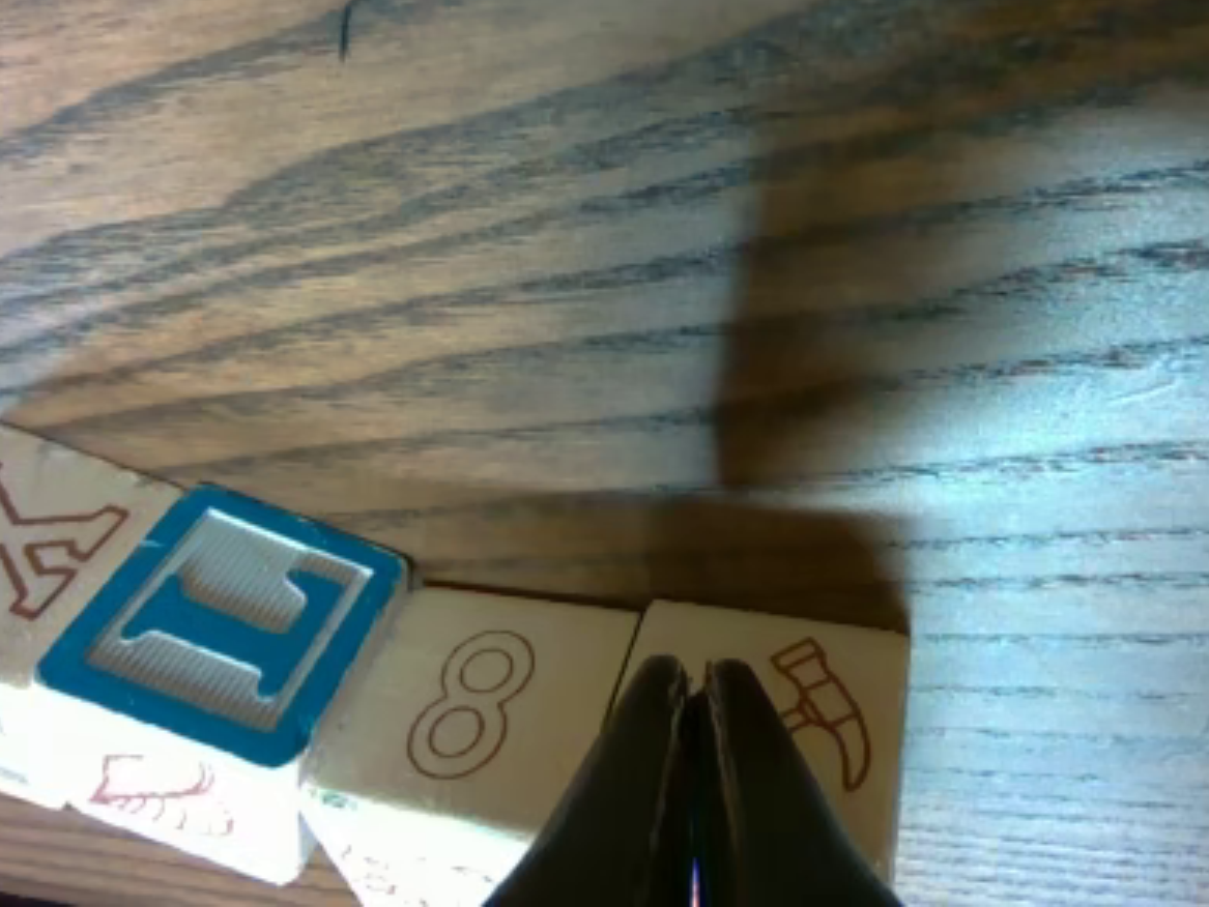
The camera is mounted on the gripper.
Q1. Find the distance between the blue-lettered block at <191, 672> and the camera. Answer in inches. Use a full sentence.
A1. The range from the camera to the blue-lettered block at <191, 672> is 4.3 in.

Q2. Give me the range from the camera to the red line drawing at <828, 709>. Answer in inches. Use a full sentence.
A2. From the viewpoint of this photo, the red line drawing at <828, 709> is 4.1 in away.

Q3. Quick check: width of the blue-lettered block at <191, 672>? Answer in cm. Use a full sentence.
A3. The blue-lettered block at <191, 672> measures 2.9 cm across.

